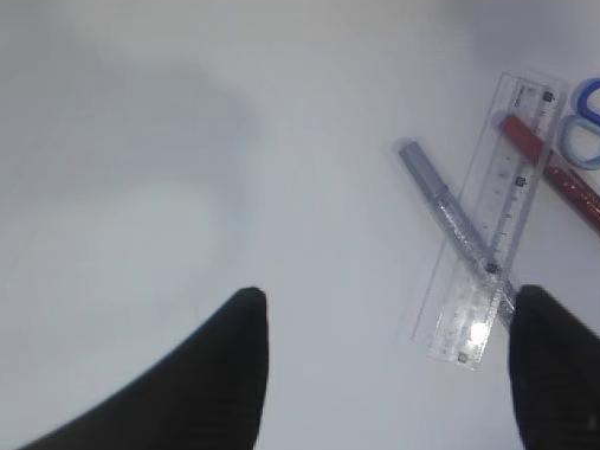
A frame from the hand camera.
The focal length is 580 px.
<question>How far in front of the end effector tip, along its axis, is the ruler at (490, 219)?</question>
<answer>~0.196 m.</answer>
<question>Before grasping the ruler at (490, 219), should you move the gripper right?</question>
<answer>Yes.</answer>
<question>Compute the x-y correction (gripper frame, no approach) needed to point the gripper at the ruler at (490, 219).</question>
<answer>Right by 0.059 m / down by 0.069 m.</answer>
